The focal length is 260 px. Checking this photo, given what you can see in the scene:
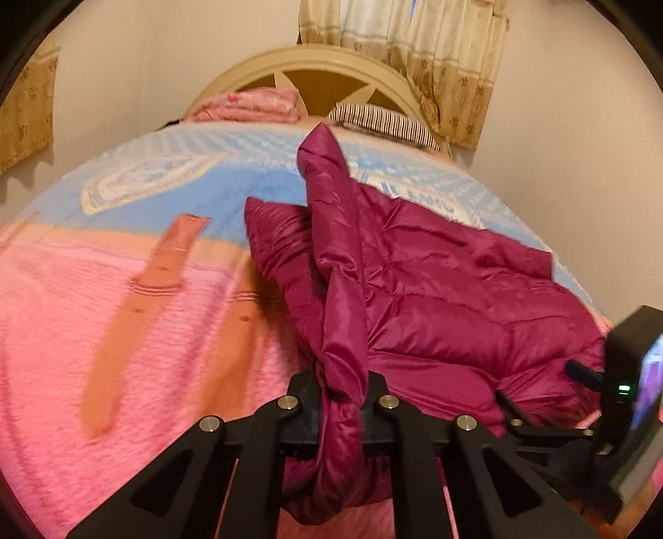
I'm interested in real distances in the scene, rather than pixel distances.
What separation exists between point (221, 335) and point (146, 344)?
6.3 centimetres

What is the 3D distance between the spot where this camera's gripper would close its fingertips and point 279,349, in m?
0.065

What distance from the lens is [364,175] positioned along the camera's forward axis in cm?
54.1

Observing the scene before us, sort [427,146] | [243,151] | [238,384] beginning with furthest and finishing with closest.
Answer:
[427,146], [243,151], [238,384]

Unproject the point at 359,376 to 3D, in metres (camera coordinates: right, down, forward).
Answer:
(0.009, 0.032, 0.087)

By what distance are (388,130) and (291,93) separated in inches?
25.58

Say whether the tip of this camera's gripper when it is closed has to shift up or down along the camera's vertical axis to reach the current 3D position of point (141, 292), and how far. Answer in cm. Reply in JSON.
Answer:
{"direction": "up", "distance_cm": 2.8}

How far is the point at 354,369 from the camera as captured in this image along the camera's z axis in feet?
0.291

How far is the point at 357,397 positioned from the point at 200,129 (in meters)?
1.102

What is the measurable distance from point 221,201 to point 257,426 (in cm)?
34.1

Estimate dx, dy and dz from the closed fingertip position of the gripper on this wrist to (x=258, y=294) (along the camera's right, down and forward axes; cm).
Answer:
(-6.5, -2.7, 8.5)

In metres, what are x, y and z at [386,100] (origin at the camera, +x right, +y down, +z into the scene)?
(0.337, -1.192, 1.303)

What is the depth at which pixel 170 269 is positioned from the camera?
0.215 metres

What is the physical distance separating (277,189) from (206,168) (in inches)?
7.06

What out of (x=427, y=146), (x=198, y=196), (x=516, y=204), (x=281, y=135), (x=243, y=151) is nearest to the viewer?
(x=198, y=196)

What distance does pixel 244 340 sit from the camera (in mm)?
178

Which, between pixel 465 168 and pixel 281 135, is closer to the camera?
pixel 281 135

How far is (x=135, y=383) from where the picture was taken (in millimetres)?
127

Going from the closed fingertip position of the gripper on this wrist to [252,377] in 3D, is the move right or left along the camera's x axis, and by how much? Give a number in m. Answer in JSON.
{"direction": "left", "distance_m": 0.055}

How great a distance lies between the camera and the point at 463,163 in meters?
1.588

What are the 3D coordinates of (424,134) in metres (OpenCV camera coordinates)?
(0.516, -0.863, 1.206)

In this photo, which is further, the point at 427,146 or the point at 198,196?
the point at 427,146

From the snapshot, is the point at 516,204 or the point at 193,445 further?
the point at 516,204

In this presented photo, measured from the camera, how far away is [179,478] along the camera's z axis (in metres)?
0.043

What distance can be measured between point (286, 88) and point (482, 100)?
4.385ft

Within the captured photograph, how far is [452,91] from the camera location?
1185mm

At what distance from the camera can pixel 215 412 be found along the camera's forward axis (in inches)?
5.22
